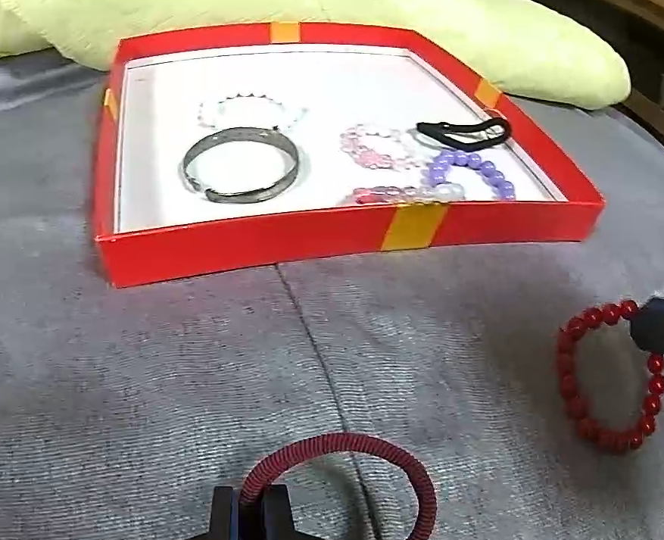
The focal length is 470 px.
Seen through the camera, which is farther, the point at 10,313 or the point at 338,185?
the point at 338,185

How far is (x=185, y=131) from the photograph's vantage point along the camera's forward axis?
0.271m

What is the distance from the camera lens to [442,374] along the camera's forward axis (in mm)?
168

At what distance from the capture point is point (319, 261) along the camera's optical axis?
0.668 ft

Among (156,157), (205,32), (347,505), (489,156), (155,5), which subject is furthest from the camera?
(205,32)

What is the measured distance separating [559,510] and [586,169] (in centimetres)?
32.1

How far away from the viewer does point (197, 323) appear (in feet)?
0.552

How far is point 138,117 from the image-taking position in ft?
0.928

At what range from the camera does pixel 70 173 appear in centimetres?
23.5

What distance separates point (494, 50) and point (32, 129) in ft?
1.398

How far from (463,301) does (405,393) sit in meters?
0.060

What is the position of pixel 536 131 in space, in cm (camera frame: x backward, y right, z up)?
(-28.8, 14.0, 10.0)

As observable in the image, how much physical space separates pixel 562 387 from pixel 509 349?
2.8cm

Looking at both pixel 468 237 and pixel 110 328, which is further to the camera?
pixel 468 237

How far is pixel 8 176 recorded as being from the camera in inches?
9.10

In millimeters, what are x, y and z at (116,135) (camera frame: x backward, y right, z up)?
(-251, -123, 87)

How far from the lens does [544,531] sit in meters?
0.130

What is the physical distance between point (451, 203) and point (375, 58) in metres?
0.251

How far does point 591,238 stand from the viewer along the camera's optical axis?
26.8 centimetres

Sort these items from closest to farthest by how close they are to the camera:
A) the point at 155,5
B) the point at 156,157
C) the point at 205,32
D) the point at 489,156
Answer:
the point at 156,157, the point at 489,156, the point at 155,5, the point at 205,32

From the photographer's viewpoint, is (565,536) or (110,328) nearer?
(565,536)

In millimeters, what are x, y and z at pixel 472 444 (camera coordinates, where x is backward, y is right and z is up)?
(-148, 50, -57)
